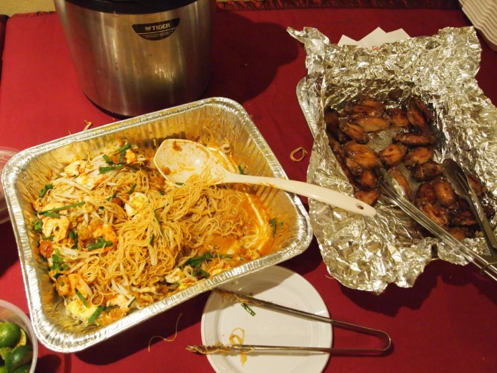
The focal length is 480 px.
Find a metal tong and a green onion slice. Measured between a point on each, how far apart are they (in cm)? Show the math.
Metal tong: at (293, 349), depth ≈ 48.2 cm
Green onion slice: at (62, 208), depth ≈ 50.7 cm
Gap across the image ≈ 28.0 cm
Depth gap = 50.7 − 48.2 = 2.5 cm
Distance = √(gap across the image² + depth gap²) = √(28.0² + 2.5²) = 28.1 cm
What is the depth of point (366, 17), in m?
0.807
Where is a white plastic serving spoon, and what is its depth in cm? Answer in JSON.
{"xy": [212, 171], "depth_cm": 57.1}
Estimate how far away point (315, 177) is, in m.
0.538
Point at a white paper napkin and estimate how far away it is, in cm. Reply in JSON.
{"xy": [375, 38], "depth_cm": 76.9}
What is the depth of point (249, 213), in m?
0.575
